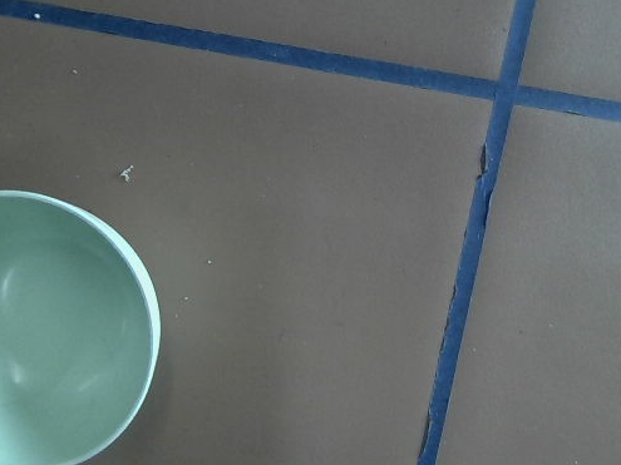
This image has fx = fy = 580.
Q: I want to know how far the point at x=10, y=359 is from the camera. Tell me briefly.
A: Roughly 306 mm.
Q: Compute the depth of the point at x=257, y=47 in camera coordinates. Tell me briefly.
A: Around 299 mm.
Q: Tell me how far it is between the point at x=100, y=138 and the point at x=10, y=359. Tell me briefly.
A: Estimated: 126 mm.
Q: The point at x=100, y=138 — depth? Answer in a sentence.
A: That's 308 mm.
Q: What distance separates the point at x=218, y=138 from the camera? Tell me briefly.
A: Looks like 306 mm.
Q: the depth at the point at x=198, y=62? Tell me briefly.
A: Around 301 mm.
